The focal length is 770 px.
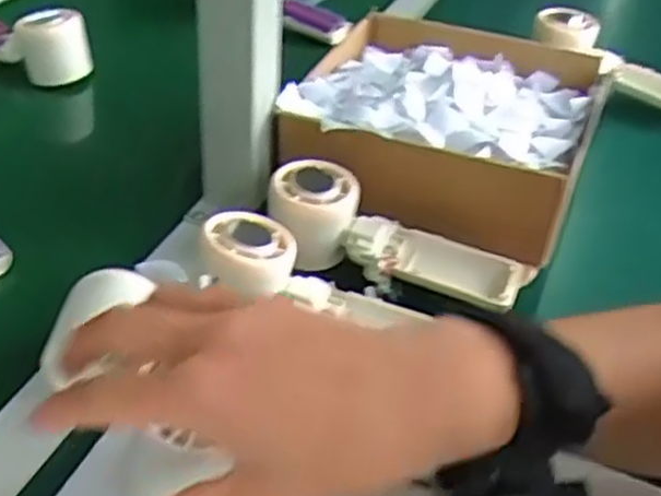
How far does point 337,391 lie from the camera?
25.9 cm

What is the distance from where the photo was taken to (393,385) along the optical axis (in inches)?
10.35

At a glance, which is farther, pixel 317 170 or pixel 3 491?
pixel 317 170

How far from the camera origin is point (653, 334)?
32.3cm

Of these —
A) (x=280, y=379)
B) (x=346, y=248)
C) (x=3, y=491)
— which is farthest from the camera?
(x=346, y=248)

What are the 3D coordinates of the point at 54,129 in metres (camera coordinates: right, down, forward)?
(-0.277, -0.119, 0.755)

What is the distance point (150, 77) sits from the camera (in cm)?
103.3

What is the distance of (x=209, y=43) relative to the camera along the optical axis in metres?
0.492

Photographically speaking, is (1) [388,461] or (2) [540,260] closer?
(1) [388,461]

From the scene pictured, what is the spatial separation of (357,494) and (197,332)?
0.079 m

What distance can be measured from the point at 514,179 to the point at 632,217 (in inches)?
10.71

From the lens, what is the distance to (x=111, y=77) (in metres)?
1.056

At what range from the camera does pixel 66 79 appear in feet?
2.303

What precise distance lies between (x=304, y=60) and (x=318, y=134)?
30.8 cm

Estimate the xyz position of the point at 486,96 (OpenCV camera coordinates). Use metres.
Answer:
(0.114, -0.111, 0.575)

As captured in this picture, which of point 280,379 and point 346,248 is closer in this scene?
point 280,379

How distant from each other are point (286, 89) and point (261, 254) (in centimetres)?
15.9

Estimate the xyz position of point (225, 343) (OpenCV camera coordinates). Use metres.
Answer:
(-0.037, 0.033, 0.268)

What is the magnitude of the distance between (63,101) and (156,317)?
51.7cm

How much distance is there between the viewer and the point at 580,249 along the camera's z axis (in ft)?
2.436

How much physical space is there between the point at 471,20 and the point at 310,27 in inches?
22.21

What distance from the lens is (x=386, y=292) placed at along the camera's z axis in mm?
479

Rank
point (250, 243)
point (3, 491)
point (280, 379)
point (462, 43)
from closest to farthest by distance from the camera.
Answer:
point (280, 379) → point (3, 491) → point (250, 243) → point (462, 43)
